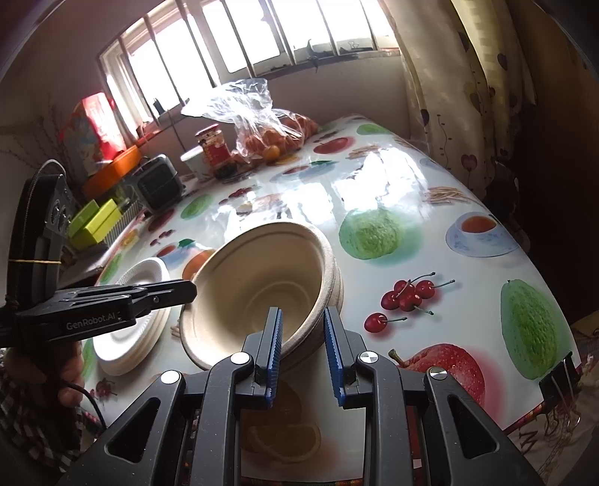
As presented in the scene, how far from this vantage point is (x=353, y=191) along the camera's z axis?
315mm

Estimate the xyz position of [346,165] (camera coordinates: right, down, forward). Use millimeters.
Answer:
(84, -156, 380)

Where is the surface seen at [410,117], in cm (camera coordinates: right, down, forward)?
(38.1, -46.7, 62.2)

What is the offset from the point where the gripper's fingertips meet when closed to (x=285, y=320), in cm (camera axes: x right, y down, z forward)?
(-1.2, 1.7, 5.1)

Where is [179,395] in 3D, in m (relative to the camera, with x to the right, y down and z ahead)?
(-0.038, 0.045, 0.056)

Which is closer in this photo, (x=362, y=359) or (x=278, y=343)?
(x=362, y=359)

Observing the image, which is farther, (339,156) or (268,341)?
(339,156)

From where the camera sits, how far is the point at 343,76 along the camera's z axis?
22.38 inches

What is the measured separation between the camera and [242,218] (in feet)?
1.17

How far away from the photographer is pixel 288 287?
0.20 meters

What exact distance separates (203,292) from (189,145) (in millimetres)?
786

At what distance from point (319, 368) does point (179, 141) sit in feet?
2.97

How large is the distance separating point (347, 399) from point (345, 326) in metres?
0.12

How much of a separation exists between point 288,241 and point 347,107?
2.186ft

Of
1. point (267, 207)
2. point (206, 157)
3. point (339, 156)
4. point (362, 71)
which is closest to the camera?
point (267, 207)

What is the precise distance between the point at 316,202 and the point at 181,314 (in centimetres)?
23.5

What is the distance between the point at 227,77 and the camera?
63.3 cm

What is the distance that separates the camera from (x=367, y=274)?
209 millimetres

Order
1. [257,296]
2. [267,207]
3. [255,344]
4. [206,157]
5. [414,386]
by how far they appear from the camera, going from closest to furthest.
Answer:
1. [414,386]
2. [255,344]
3. [257,296]
4. [267,207]
5. [206,157]

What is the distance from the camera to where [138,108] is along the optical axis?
26.54 inches

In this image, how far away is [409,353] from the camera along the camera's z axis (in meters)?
0.14

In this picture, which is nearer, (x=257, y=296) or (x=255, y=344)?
(x=255, y=344)

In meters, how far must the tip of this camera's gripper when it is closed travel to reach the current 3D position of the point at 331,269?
0.03

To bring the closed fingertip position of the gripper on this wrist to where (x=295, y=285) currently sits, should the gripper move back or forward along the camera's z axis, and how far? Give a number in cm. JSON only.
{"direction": "forward", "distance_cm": 6.7}

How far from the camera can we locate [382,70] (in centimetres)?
53.7

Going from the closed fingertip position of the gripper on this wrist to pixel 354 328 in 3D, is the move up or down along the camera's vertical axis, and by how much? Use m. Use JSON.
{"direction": "down", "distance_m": 0.024}

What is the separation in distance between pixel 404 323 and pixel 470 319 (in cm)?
5.6
